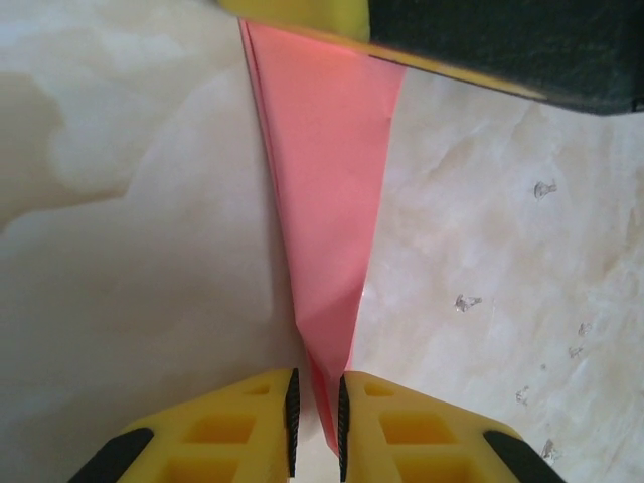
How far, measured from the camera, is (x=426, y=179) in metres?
0.113

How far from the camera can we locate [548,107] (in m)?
0.139

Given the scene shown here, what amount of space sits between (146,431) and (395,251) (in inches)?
2.92

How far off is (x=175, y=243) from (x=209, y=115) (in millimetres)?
27

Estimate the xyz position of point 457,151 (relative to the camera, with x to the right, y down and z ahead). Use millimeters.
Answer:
(43, -28, 118)

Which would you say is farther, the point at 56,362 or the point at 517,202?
the point at 517,202

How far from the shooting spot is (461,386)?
132mm

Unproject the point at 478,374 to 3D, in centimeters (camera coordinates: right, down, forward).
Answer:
(5.7, 4.5, 13.7)

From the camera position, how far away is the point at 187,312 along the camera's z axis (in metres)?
0.083

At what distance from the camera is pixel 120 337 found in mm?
77

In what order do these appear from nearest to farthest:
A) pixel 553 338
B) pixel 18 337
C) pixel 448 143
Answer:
pixel 18 337 → pixel 448 143 → pixel 553 338

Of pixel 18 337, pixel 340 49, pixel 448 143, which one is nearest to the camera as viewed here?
pixel 18 337

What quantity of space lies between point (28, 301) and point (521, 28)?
0.087 meters

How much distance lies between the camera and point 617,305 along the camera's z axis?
7.26 inches

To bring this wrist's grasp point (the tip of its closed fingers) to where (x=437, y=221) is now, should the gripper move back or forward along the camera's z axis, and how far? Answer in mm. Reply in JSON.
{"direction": "forward", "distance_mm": 24}

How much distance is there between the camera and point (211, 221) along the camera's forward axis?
8.4 cm

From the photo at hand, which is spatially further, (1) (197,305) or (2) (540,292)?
(2) (540,292)

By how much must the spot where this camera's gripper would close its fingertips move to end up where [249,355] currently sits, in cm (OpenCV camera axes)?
(-1.6, -0.9, -0.2)

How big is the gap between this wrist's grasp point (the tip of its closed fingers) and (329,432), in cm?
1.8

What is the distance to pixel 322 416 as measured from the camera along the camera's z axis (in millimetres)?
103

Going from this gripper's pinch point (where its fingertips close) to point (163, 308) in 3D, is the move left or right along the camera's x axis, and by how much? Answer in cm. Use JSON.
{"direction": "left", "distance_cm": 3.2}

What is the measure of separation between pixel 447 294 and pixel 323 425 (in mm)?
54

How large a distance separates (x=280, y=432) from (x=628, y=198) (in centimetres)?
19.3

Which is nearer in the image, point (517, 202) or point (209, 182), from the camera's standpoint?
point (209, 182)

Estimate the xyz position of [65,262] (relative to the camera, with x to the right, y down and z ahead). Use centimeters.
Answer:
(-4.5, 0.3, 7.1)

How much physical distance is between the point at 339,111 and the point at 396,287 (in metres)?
0.050

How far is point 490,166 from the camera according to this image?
12.7cm
